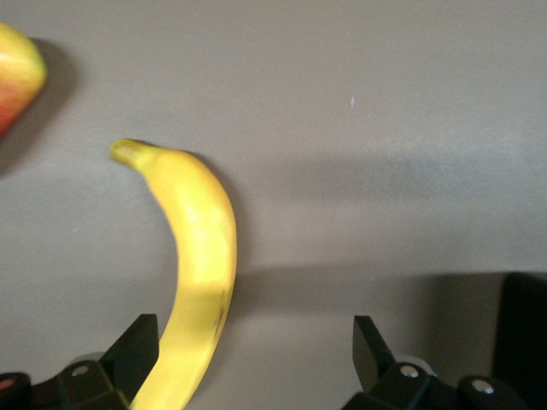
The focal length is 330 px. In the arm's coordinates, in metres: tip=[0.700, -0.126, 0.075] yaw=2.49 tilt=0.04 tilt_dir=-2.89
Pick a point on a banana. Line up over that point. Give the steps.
Banana: at (192, 198)
Spot straight below the gripper: (259, 289)
Error right in the image ~ -0.037 m
Error up in the image ~ 0.067 m
Image right, in the arm's axes = (cos(yaw), sin(yaw)) = (cos(2.49), sin(2.49)) = (-0.795, 0.606)
Image up, in the arm's axes = (-sin(yaw), cos(yaw)) = (-0.606, -0.795)
Move = error right * image right + error up * image up = -0.037 * (-0.795, 0.606) + 0.067 * (-0.606, -0.795) = (-0.011, -0.076) m
New position = tip + move = (0.700, -0.126) + (-0.011, -0.076) = (0.689, -0.202) m
Length of the move = sqrt((-0.011)**2 + (-0.076)**2) = 0.077 m
Lined up already (within 0.02 m)? 0.077 >= 0.02, so no
